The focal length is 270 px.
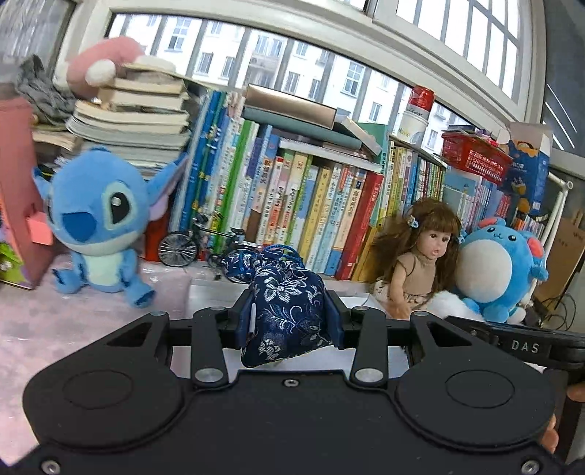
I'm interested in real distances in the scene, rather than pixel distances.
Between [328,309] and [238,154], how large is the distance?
1.181 feet

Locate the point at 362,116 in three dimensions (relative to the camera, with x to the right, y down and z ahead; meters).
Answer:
(0.210, -0.334, 0.734)

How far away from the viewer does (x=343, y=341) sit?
0.100 m

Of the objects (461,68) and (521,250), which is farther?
(461,68)

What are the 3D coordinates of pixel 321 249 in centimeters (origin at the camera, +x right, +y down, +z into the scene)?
(6.4, 3.8, 55.7)

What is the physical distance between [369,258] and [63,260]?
1.844ft

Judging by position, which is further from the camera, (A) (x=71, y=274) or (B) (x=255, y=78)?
(B) (x=255, y=78)

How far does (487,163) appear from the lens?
0.585 metres

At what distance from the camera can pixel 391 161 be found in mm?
549

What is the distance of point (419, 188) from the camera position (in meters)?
0.590

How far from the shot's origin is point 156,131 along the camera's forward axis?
1.105 ft

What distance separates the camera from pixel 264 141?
434mm

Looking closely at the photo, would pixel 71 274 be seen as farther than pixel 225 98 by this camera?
No

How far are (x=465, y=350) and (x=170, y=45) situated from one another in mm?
818

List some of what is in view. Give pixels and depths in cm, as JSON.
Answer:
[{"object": "navy floral pouch", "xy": [285, 314], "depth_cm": 13.1}, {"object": "white tray", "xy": [205, 292], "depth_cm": 36.4}]

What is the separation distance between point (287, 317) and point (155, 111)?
14.43 inches

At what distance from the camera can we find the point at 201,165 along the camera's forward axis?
0.402 metres

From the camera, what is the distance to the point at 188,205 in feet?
1.370
